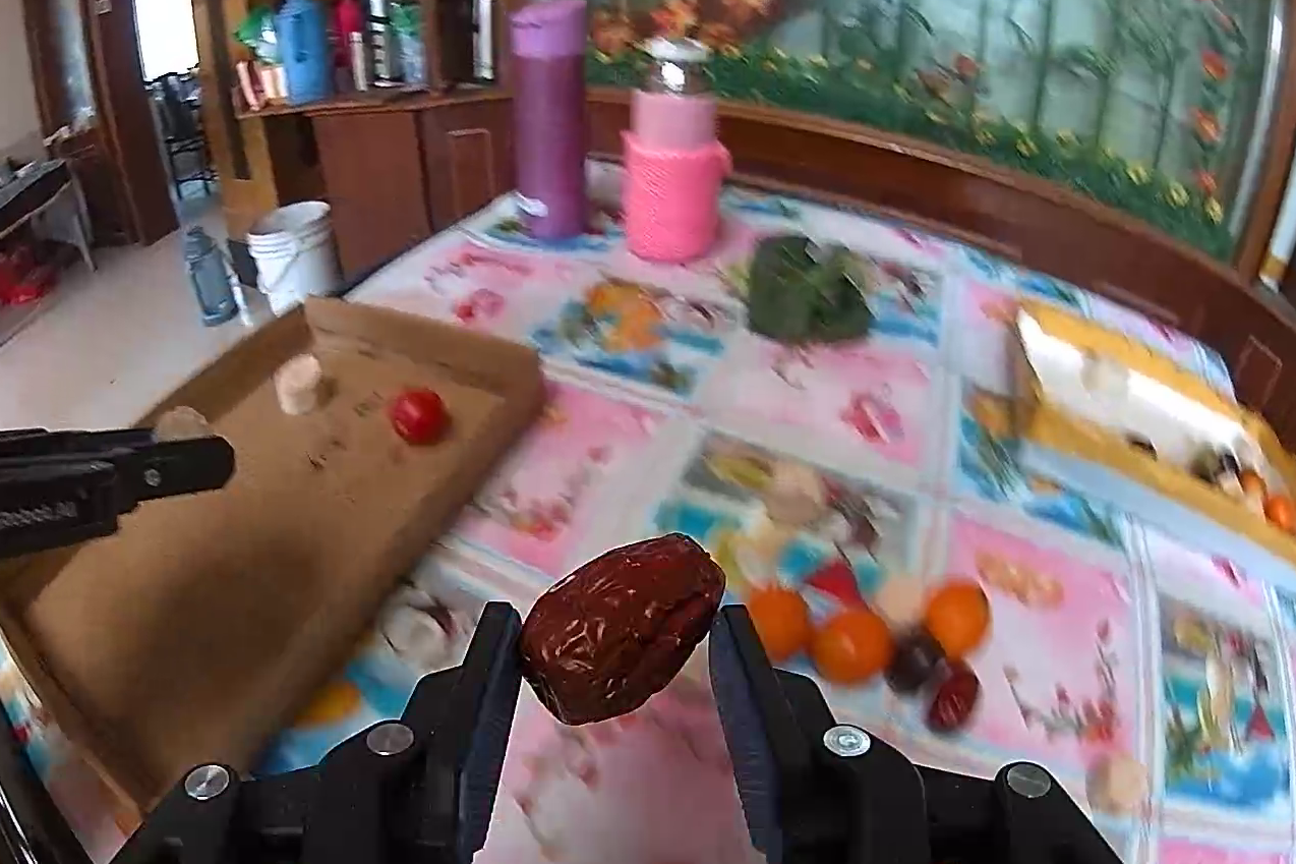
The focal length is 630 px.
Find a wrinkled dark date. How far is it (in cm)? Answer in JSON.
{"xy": [610, 634], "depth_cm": 11.3}
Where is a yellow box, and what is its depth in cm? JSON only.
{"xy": [1046, 422], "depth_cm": 29.5}
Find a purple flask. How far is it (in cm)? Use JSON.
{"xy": [548, 33], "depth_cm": 42.0}
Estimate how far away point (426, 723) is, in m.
0.082
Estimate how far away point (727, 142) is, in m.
1.202
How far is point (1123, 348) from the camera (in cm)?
38.1
